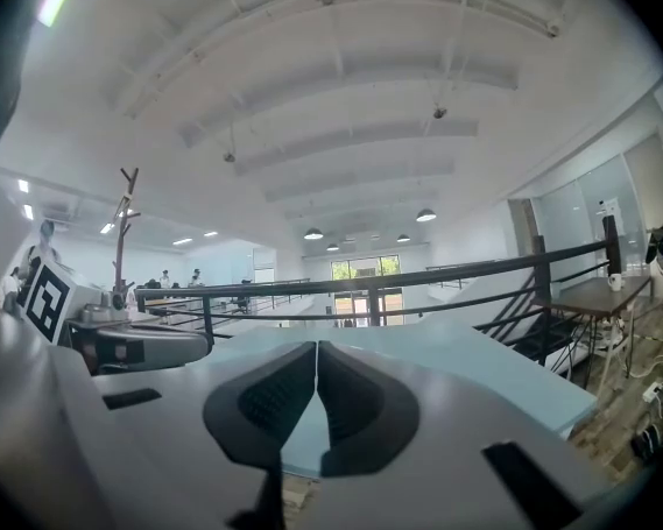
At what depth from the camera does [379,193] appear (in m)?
5.015

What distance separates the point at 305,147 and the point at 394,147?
197.6 cm

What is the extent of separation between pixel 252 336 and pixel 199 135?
12.048ft

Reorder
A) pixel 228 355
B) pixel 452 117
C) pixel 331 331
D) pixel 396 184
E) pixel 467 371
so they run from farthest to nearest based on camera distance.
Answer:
pixel 396 184 → pixel 452 117 → pixel 331 331 → pixel 228 355 → pixel 467 371

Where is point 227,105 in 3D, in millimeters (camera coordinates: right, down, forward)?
(-1605, -2515, 1881)

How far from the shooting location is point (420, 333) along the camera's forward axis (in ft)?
2.516

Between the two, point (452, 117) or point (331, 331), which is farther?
point (452, 117)

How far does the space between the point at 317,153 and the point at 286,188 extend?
1.687m

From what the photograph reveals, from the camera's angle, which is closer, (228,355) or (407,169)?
(228,355)

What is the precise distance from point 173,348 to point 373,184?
5.223 meters

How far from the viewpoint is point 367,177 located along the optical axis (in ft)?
14.506

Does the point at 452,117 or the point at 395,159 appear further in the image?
the point at 395,159

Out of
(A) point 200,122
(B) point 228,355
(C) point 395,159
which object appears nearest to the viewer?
(B) point 228,355

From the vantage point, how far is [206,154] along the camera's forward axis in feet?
9.057

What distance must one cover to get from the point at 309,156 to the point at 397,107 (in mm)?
2119

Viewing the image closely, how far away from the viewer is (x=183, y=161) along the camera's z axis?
244.2 cm

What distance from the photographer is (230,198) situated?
384.6 cm

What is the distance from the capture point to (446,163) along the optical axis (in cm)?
376.3

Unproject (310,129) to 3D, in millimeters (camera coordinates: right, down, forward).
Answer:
(-381, -2646, 2891)

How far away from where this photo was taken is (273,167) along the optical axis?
376.1 cm

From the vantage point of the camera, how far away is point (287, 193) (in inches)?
185.95

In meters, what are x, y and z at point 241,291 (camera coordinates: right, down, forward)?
(-0.708, 0.219, 1.290)

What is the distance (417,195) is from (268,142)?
441.0 cm
